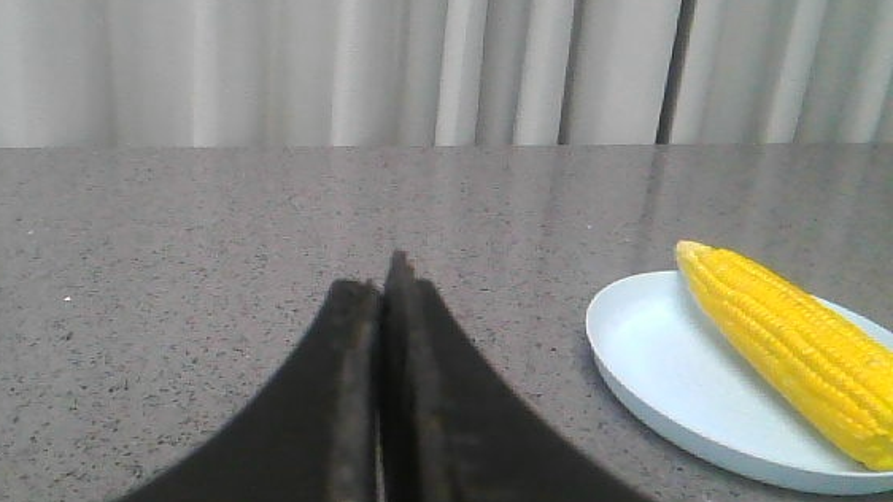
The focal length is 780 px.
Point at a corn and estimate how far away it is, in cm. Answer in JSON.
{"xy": [823, 364], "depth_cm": 38.0}
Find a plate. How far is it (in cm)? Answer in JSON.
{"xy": [664, 359], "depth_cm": 44.1}
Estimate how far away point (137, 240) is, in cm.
55.5
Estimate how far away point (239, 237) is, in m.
0.570
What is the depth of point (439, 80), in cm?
79.2
